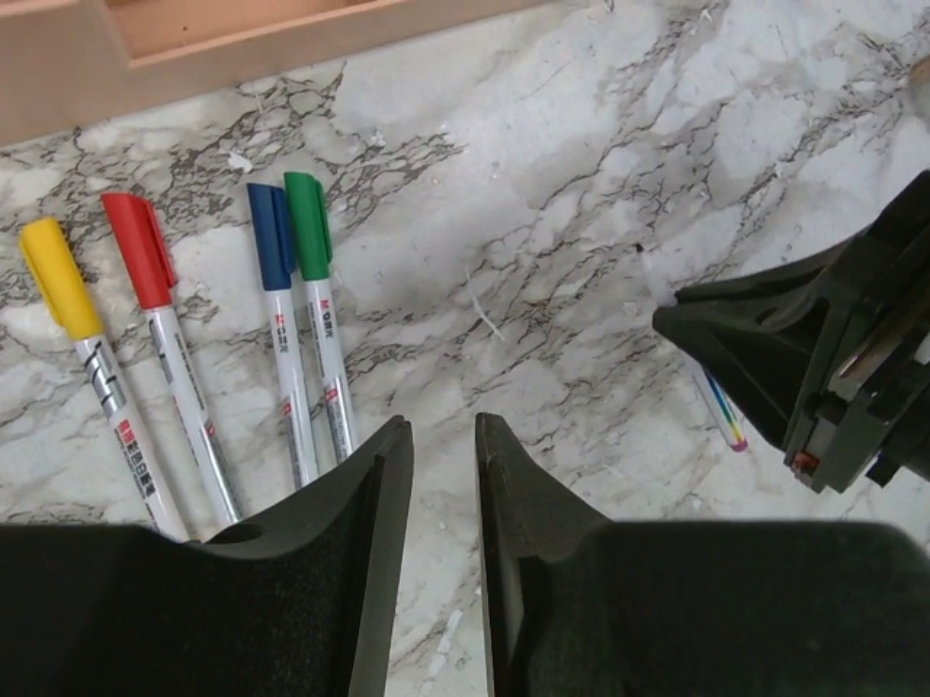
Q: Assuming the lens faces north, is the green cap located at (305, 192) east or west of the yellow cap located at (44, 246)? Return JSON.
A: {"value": "east"}
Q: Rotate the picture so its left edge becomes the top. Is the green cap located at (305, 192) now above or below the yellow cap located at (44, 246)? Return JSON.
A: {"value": "below"}
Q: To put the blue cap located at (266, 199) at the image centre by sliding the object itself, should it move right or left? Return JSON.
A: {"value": "right"}
